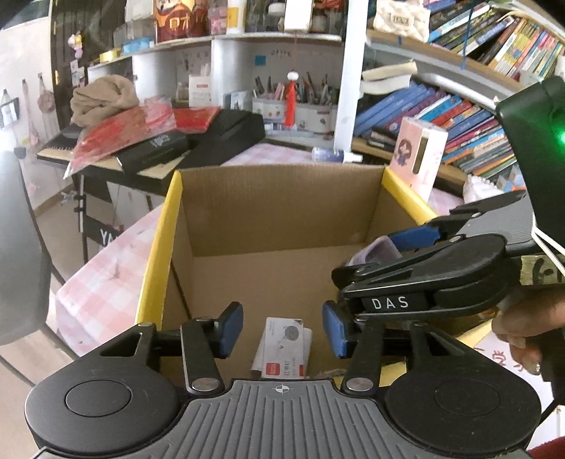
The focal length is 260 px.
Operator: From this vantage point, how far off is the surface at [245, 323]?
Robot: It's about 253 mm away.
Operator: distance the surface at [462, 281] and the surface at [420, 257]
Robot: Just about 35 mm.
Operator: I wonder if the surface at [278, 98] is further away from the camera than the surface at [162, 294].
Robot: Yep.
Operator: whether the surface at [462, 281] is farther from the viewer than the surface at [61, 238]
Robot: Nope.
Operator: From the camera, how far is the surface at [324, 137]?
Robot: It's about 724 mm away.
